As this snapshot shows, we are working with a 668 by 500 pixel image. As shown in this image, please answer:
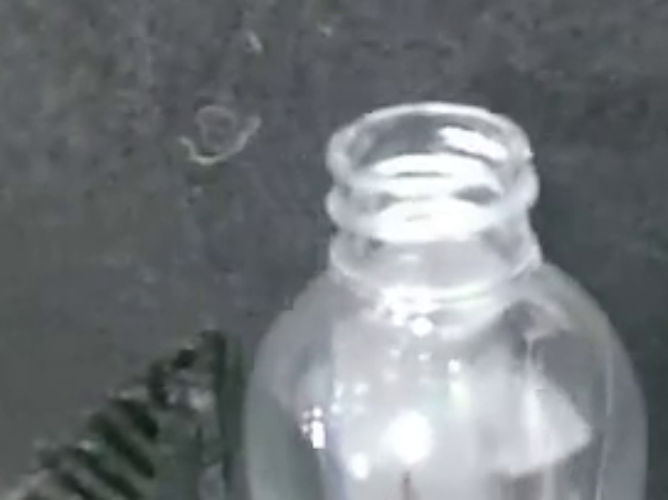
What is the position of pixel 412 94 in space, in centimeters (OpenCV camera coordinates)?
(0.8, -1.7, 11.9)

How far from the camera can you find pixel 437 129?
0.116 metres

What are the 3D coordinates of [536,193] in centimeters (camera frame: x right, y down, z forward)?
(2.1, -0.6, 11.4)

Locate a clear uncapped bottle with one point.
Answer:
(447, 479)

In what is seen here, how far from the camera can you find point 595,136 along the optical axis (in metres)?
0.117

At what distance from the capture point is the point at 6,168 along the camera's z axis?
133 mm

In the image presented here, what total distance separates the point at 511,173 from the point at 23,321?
68mm

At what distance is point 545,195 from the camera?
0.397 ft

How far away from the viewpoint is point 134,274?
0.449 ft

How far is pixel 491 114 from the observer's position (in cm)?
11.7

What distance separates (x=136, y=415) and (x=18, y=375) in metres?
0.042

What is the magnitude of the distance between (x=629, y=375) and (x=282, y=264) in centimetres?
4.2

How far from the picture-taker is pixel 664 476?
5.34 inches

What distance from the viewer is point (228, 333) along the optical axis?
0.138 metres

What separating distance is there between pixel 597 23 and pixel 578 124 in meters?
0.011
